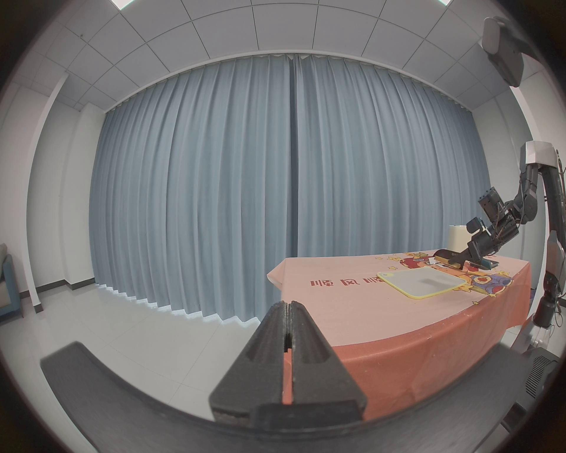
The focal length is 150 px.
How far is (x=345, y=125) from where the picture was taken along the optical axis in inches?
46.22

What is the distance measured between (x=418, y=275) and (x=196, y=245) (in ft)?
4.860

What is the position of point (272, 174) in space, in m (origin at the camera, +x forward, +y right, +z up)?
(1.213, -0.077, 0.422)

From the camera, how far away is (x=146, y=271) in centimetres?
127.6

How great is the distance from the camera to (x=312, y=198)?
121.8 centimetres

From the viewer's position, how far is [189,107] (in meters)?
1.226

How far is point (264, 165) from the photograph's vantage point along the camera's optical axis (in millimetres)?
1191

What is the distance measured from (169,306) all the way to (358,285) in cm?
183.3

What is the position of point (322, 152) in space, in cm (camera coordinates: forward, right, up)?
(117.5, 33.5, 60.8)

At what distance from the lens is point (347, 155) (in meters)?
1.173

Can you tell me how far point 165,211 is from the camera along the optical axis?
1247 mm

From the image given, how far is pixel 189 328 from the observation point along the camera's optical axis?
1.072 meters

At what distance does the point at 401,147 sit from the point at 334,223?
1.046 metres

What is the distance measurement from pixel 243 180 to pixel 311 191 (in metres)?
0.570

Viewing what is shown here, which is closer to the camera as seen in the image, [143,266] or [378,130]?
[378,130]

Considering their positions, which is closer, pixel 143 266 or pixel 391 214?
pixel 391 214

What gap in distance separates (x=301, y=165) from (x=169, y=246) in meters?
1.418

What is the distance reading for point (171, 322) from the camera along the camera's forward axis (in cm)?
108.5

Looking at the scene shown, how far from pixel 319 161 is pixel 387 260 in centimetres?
92.6

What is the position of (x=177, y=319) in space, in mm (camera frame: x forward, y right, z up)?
(1153, -1006, -899)
